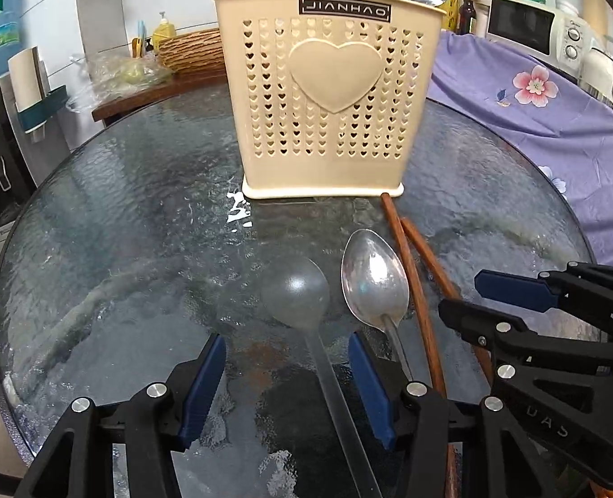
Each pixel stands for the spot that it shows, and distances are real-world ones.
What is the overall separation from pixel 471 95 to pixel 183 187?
812 mm

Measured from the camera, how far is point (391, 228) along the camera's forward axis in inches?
7.63

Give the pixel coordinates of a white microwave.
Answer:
(531, 31)

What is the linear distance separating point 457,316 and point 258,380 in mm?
105

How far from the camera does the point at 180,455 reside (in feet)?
0.293

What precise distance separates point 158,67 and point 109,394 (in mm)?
889

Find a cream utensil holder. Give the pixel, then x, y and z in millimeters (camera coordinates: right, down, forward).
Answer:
(325, 112), at (13, -89, 164)

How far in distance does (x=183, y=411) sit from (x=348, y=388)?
0.081 meters

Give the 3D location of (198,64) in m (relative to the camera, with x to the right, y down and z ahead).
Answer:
(-0.298, -0.539, 0.618)

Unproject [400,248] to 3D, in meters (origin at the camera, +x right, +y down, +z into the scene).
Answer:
(0.062, -0.001, 0.175)

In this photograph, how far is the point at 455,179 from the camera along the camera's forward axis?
25.6 cm

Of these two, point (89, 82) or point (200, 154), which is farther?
point (89, 82)

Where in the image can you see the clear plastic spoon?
(298, 296)

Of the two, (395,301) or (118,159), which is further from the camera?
(118,159)

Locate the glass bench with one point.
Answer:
[132, 242]

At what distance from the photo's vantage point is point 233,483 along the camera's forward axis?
83mm

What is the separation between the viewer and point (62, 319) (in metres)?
0.129

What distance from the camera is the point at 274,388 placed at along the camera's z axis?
0.117m

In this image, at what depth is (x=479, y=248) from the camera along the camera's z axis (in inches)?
7.36

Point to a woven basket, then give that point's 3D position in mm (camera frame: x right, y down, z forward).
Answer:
(190, 51), at (-310, -564, 578)

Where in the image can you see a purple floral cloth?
(527, 112)

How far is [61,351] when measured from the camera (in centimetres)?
11.4
